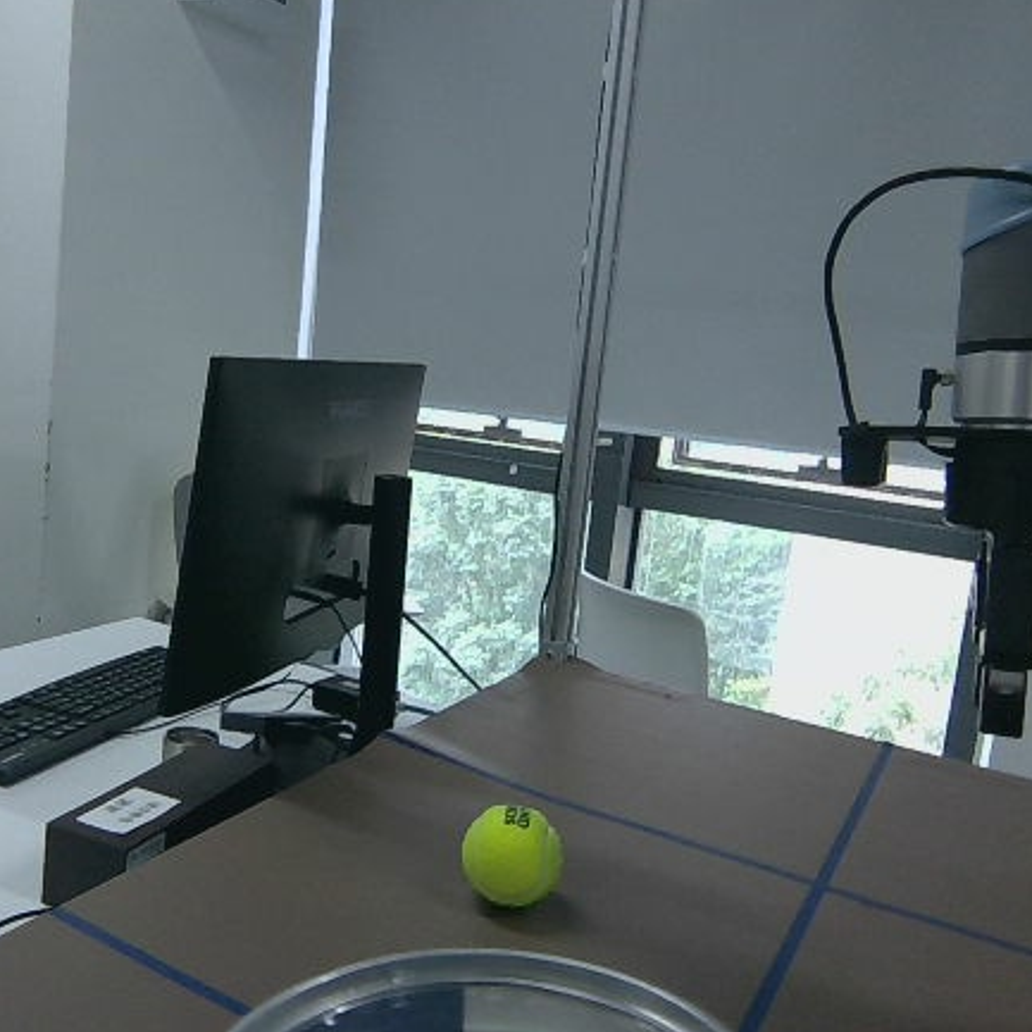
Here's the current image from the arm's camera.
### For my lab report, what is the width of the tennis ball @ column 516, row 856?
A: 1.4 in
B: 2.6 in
B

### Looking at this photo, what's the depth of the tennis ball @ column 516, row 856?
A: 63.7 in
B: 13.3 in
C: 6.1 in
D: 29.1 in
D

